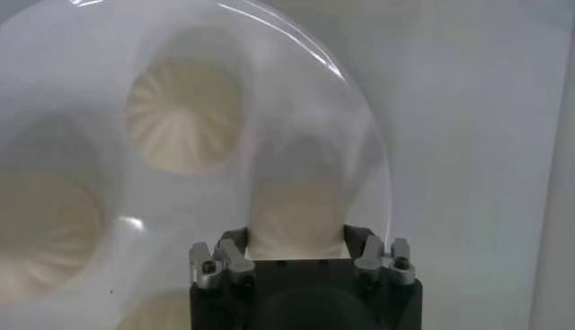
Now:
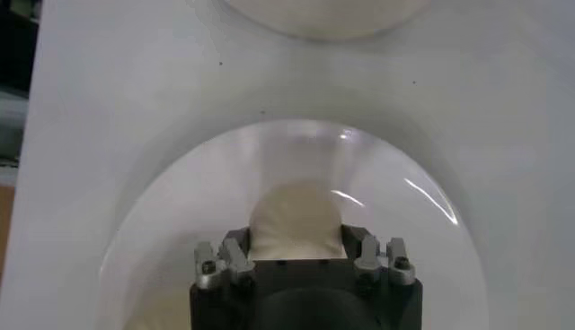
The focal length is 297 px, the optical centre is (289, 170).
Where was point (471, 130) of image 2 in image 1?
[408, 38]
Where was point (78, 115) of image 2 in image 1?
out of view
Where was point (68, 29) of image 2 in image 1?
out of view
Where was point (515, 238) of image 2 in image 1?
[435, 160]
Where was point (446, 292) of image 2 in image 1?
[355, 206]
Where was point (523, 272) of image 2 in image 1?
[436, 195]
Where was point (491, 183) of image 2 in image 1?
[421, 100]
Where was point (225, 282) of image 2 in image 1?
on the gripper
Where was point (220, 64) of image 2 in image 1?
out of view
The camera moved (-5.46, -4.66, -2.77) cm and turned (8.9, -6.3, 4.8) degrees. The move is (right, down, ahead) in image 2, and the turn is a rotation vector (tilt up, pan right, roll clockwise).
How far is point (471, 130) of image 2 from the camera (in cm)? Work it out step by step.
In image 1: (408, 38)
Lens distortion: small
Without the rotation = (408, 38) rotated by (-8.9, 6.3, -4.8) degrees = (430, 75)
Shift in y = 75 - 130 = -55 px
Pixels from centre = 75 - 170 = -95 px
Depth = (focal length × move down - pixels from centre × move ahead) / shift = (297 × (-4.66) - (-95) × (-2.77)) / (-55) = (-1384.02 - 263.15) / (-55) = -1647.17 / (-55) = 29.9 cm
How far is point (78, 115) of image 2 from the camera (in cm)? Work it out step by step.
In image 1: out of view, so can't triangulate
Depth ≈ 26.0 cm
